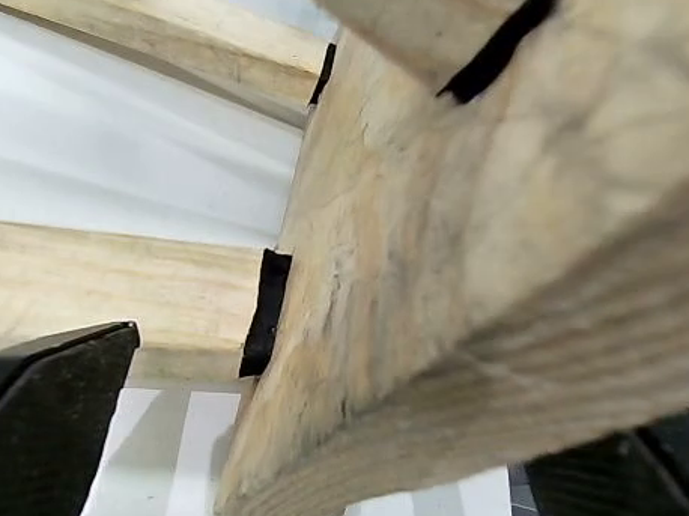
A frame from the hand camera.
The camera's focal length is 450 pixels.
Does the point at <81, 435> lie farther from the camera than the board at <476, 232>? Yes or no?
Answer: Yes
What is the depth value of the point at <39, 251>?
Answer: Roughly 11.5 cm
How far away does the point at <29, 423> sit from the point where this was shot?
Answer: Roughly 6.0 cm
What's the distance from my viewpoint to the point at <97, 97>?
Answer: Roughly 20.3 cm
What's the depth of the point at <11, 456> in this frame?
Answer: Roughly 5.6 cm
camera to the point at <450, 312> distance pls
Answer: Roughly 5.2 cm
